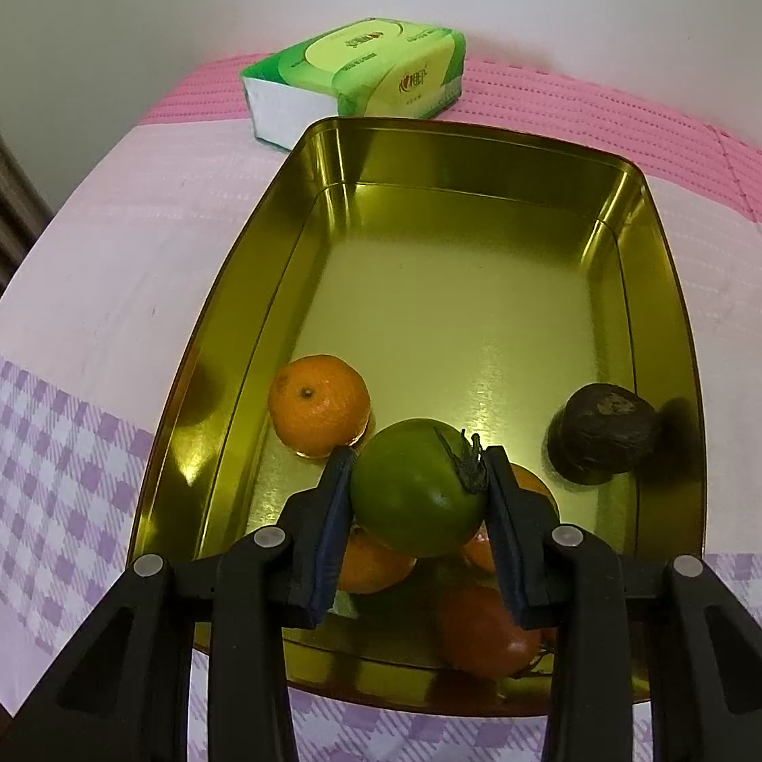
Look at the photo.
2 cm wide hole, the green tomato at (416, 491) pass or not No.
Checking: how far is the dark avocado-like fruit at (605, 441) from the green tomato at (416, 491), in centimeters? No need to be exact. 8 cm.
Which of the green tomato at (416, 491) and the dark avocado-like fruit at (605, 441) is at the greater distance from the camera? The dark avocado-like fruit.
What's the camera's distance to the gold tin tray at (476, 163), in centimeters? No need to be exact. 21 cm.
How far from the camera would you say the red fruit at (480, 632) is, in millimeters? 107 mm.
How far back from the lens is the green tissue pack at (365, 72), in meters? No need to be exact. 0.20 m.
